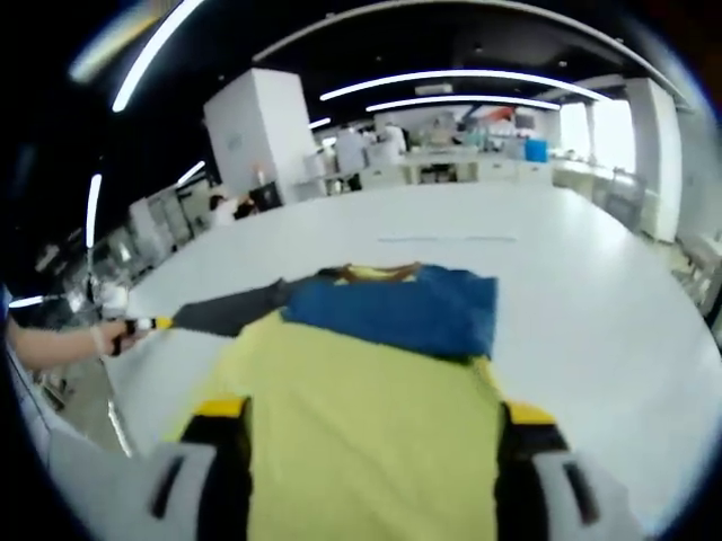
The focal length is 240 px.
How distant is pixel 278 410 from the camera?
0.697 ft

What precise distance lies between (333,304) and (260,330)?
12.0 centimetres

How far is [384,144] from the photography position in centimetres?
205.1

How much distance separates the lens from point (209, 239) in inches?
43.65

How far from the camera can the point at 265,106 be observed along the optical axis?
1.961 meters

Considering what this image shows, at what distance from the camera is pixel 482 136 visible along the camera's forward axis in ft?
13.892

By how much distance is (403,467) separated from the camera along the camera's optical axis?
149 millimetres

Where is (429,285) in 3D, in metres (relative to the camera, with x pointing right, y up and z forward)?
(0.084, 0.008, 0.331)

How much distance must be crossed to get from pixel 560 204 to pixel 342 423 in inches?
31.96

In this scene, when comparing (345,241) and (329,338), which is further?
(345,241)

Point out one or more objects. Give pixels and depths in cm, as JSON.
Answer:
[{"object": "garment", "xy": [371, 395], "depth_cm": 21.3}, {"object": "white worktop", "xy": [564, 282], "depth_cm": 27.3}, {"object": "blue panel", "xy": [406, 310], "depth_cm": 29.9}]

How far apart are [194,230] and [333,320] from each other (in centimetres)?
597.3

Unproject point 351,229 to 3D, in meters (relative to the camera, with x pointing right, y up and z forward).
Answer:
(-0.050, 0.162, 0.607)

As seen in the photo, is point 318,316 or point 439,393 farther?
point 318,316

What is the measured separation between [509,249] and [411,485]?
1.310 feet

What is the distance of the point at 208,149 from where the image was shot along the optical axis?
2302mm

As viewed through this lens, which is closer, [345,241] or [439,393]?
[439,393]

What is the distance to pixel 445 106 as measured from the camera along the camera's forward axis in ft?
14.081
